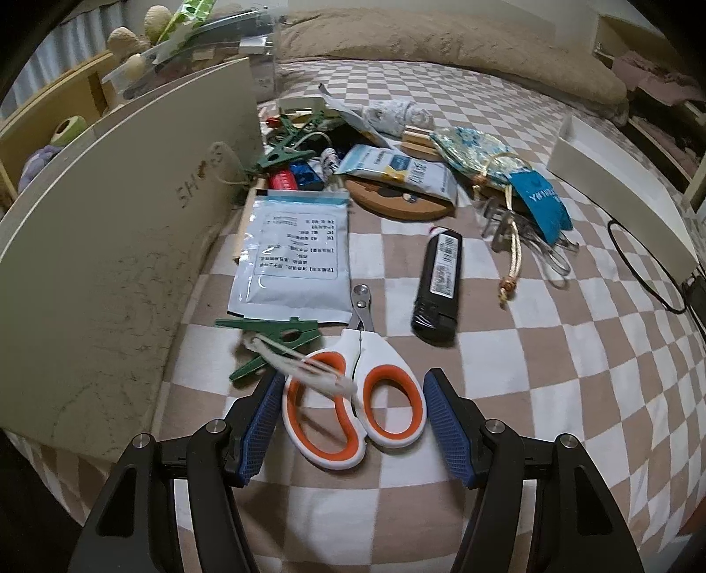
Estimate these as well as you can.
Which is further into the scene, the point at x=168, y=121 or the checkered bed at x=552, y=353? -> The checkered bed at x=552, y=353.
I'm trying to tell which is farther from the camera, the point at x=348, y=472 or the point at x=160, y=384. -> The point at x=160, y=384.
Let me know the depth of the white-and-orange scissors at x=353, y=397. (Unit: inches) -> Around 4.5 in.
Tell which is farther away: the point at x=395, y=497 or the point at x=540, y=139. -> The point at x=540, y=139.
Would you say the point at x=382, y=500 or the point at x=251, y=219 is farther from the camera? -> The point at x=251, y=219.
